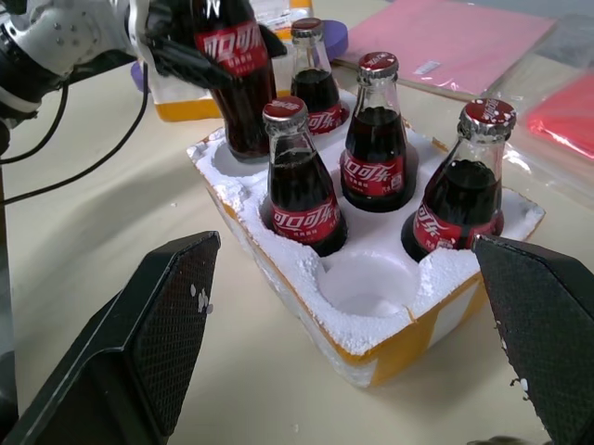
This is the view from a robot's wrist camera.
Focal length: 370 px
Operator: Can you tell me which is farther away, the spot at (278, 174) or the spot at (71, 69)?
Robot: The spot at (71, 69), by depth.
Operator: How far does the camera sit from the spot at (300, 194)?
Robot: I'd say 24.9 centimetres.
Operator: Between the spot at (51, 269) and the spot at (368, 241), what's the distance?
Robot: 35.0 centimetres or so.
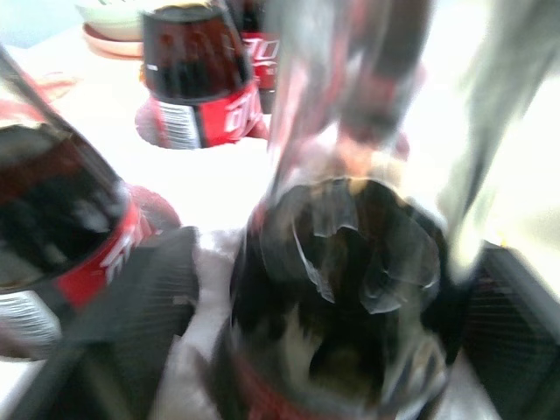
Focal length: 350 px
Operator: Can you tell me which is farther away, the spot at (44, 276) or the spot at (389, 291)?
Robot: The spot at (44, 276), by depth.
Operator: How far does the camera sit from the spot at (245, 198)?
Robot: I'd say 12.7 centimetres.
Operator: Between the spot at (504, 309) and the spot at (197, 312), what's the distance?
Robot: 7.1 centimetres or so.
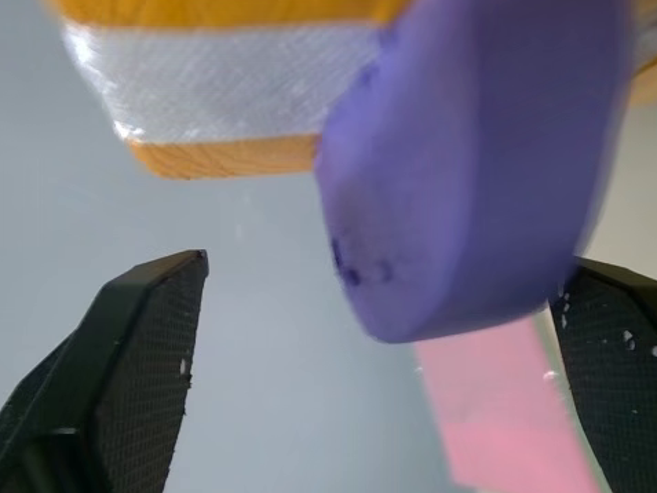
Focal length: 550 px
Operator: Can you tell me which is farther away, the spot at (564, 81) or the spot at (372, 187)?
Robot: The spot at (372, 187), by depth.
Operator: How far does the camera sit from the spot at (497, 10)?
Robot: I'd say 6.0 centimetres.
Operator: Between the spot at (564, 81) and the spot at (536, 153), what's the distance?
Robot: 0.9 centimetres or so.
